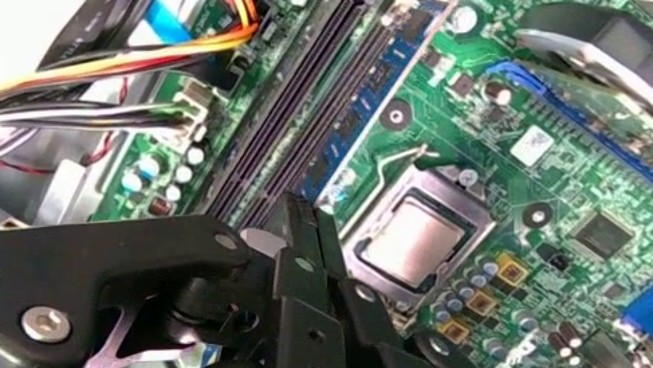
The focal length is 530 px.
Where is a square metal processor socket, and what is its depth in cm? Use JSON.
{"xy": [417, 241], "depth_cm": 21.9}
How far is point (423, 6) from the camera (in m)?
0.173
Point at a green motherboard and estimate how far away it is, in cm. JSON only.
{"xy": [585, 234], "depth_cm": 22.0}
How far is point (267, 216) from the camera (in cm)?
21.6
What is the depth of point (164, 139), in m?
0.180
